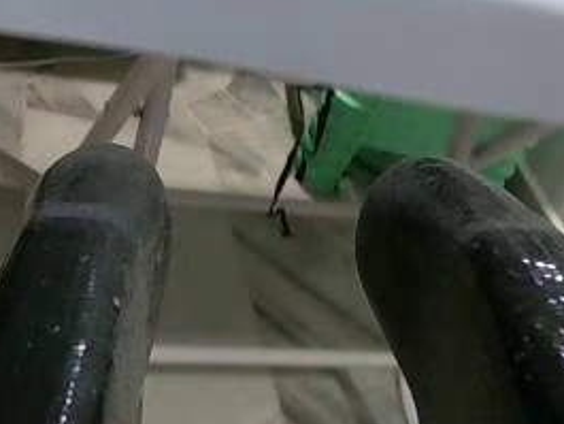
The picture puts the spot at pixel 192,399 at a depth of 99.1 cm.
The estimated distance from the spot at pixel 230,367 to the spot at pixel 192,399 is 6.9 cm.
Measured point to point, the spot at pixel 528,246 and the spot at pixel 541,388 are 1.4 cm apart.
